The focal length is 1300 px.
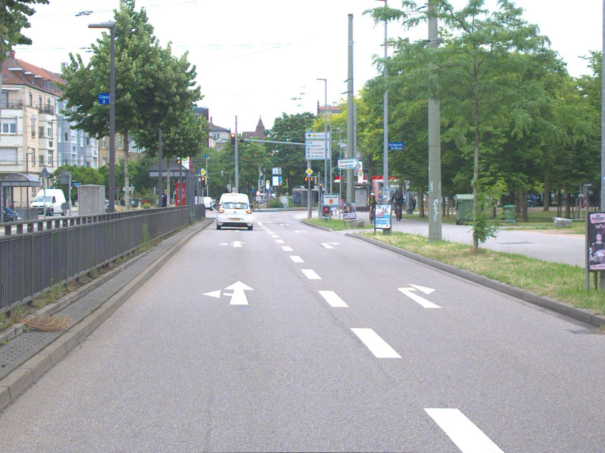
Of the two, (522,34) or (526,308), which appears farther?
(522,34)

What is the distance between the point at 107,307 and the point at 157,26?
63.5 ft

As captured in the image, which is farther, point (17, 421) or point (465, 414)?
point (465, 414)

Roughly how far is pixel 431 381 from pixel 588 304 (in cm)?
723

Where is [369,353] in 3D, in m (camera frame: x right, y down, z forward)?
(0.66, 1.23, 12.67)

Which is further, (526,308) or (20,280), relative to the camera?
(526,308)

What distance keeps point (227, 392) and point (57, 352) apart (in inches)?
77.9

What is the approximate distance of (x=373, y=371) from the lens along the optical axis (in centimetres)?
1127

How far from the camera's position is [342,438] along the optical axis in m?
8.04

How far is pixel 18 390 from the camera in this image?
29.4ft

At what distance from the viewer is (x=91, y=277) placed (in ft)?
61.5

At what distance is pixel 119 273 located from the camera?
2073 centimetres

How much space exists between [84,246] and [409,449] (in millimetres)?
10616

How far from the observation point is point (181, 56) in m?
34.4

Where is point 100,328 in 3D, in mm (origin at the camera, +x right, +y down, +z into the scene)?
(-2170, 1093, 13930)

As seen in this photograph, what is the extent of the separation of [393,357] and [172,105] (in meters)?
22.1

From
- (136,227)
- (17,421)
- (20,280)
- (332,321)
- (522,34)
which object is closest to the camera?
(17,421)

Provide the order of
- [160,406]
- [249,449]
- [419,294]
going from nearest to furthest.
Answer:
[249,449] → [160,406] → [419,294]

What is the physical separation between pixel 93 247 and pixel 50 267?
3.91 meters

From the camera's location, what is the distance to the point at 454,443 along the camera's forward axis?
7.91 metres

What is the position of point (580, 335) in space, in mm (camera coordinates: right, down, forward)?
(3177, 1240, 14789)

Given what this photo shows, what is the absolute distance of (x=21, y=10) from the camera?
50.0 feet

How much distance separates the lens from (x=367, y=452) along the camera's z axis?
300 inches
